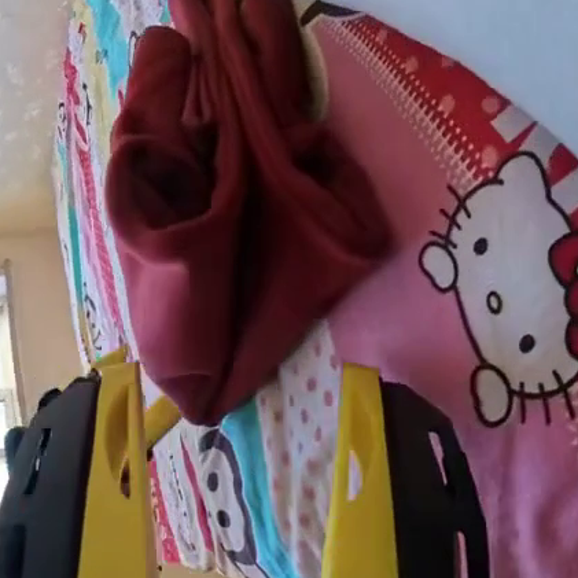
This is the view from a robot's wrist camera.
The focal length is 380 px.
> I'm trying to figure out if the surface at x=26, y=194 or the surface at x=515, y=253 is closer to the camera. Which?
the surface at x=515, y=253
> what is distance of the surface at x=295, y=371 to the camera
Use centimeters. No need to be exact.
about 22 cm
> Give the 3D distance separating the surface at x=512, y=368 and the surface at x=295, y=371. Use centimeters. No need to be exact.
about 13 cm
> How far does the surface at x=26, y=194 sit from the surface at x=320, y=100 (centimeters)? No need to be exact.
about 184 cm
